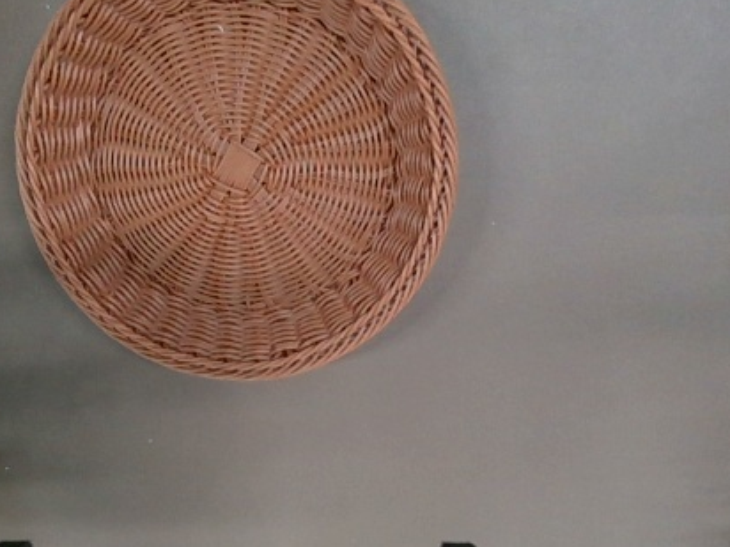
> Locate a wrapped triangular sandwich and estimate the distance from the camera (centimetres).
This photo doesn't show any wrapped triangular sandwich.
